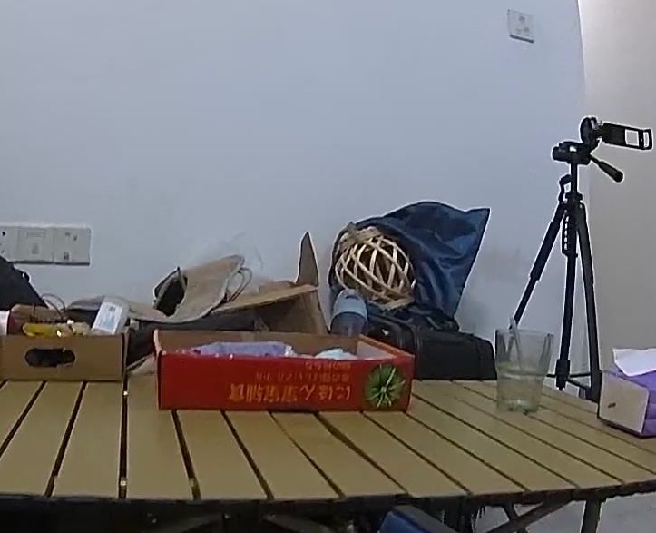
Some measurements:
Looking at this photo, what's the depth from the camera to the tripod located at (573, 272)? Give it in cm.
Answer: about 157 centimeters
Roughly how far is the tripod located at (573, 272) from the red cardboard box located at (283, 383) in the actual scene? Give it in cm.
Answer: about 100 centimeters
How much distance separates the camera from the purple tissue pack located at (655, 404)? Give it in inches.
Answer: about 31 inches
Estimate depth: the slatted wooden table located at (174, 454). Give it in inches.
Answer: about 24 inches
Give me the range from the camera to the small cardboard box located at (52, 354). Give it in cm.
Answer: about 91 centimeters
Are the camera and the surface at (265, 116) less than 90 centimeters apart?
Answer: no
